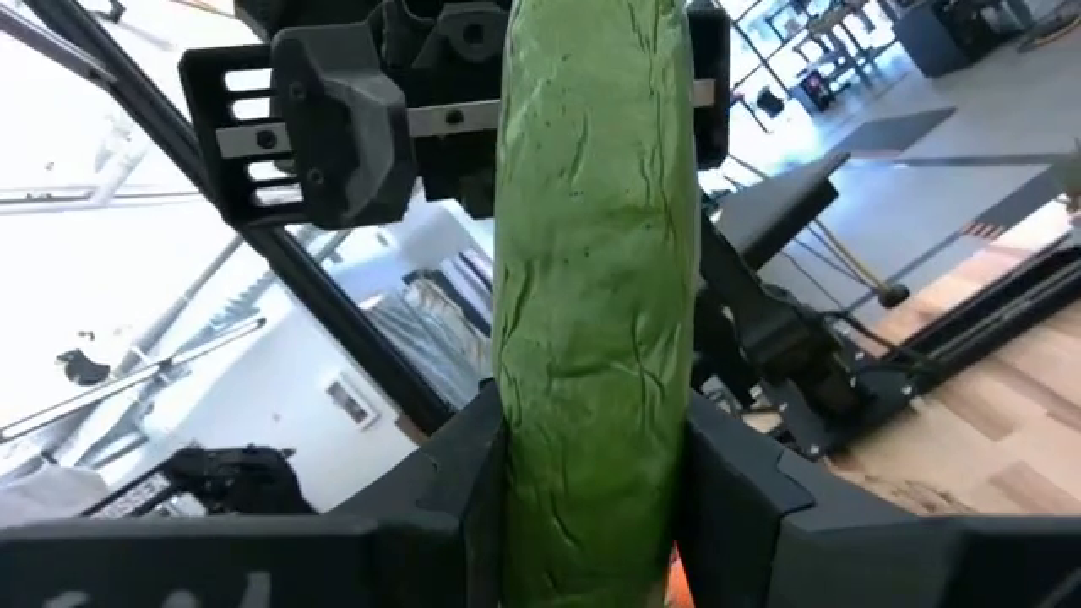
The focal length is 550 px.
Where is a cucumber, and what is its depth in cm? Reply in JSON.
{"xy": [595, 152], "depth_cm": 8.2}
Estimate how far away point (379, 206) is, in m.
0.15
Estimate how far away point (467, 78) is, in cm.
19.0
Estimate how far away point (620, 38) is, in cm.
8.3
